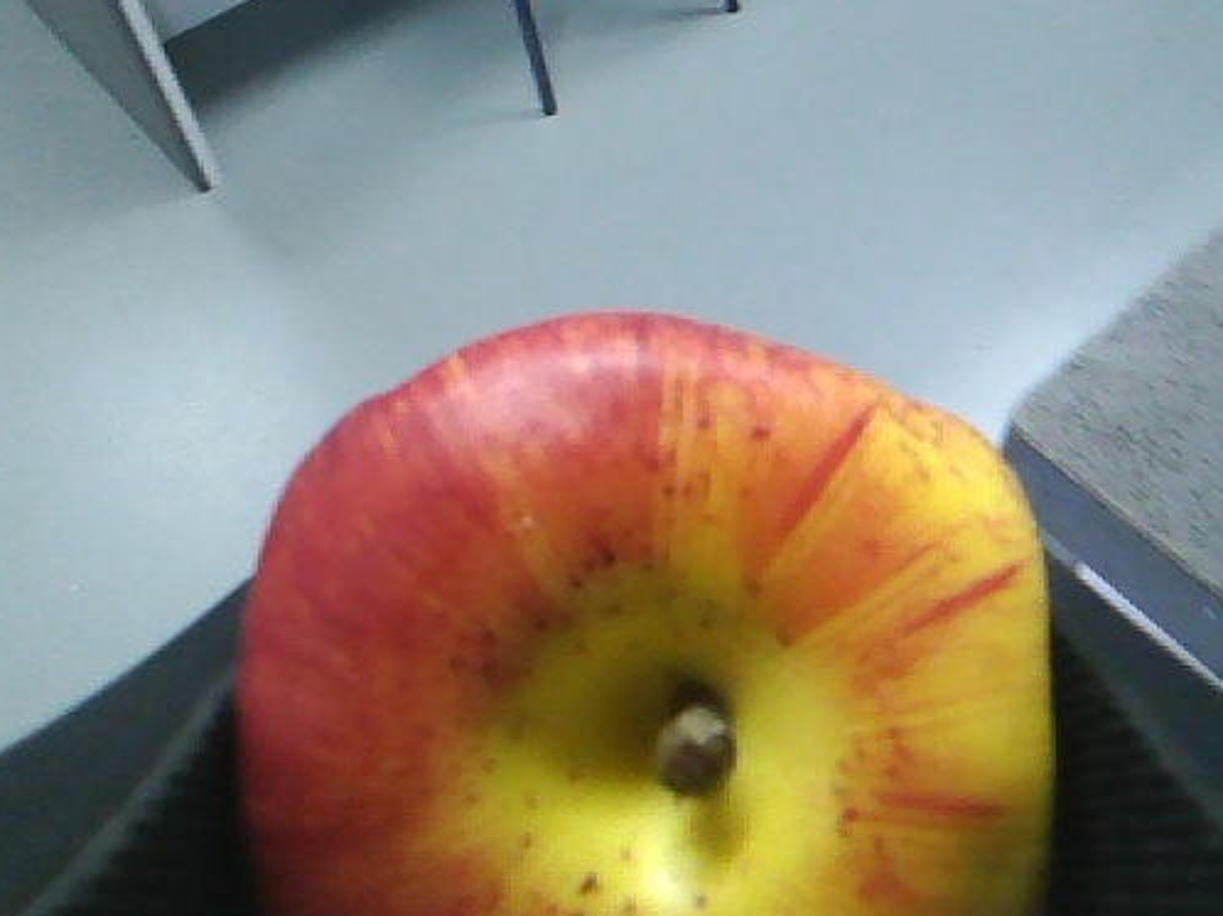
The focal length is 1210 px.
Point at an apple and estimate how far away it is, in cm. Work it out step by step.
Pixel: (647, 632)
Endpoints: (244, 633), (1047, 633)
Span in the image = 1047 - 244 = 803 px
True span ~ 5.7 cm
Distance = focal length * true span / span in the image = 1210 * 5.7 / 803 = 8.6 cm
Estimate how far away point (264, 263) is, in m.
1.569
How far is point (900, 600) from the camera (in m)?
0.086
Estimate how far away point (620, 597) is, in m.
0.086
